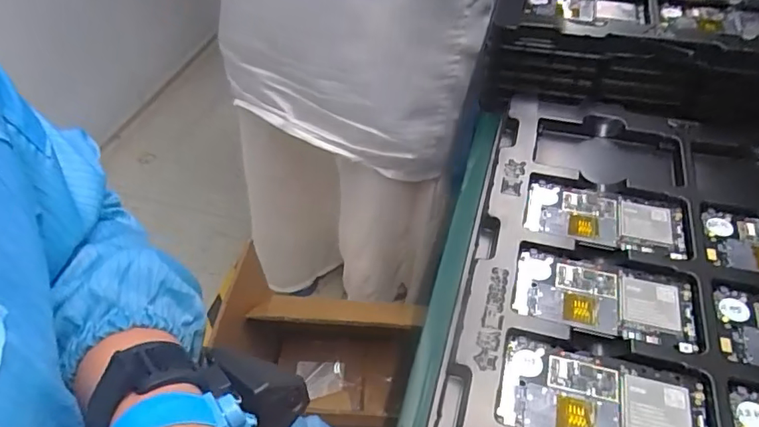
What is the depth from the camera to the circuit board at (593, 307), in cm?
38.7
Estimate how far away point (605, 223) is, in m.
0.438
